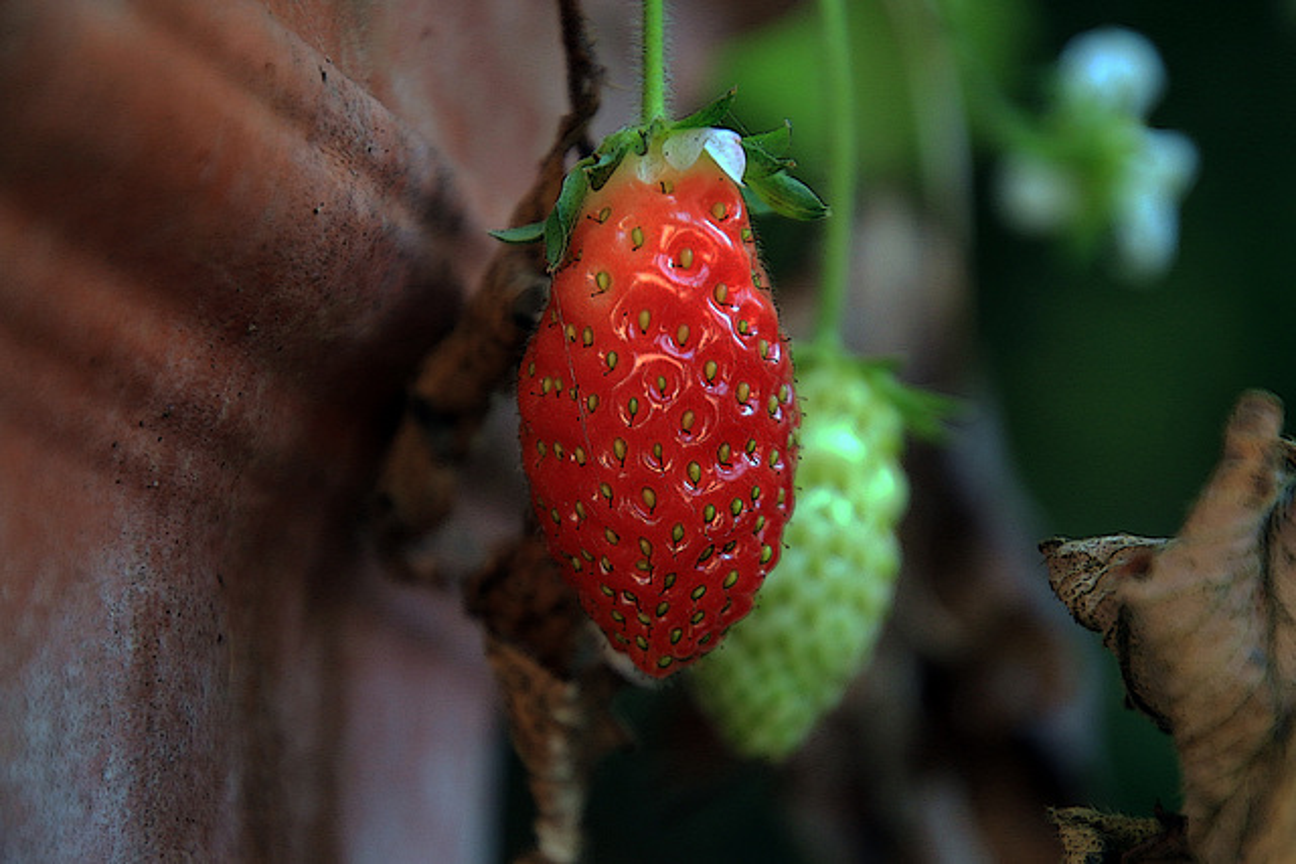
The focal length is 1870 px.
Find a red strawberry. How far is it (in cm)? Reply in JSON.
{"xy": [661, 405], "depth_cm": 13.3}
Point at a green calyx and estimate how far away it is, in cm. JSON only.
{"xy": [653, 138], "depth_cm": 13.6}
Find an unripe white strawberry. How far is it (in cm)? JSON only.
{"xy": [819, 569], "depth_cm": 16.5}
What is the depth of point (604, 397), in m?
0.13
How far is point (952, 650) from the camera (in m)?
0.23
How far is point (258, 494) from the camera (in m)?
0.14
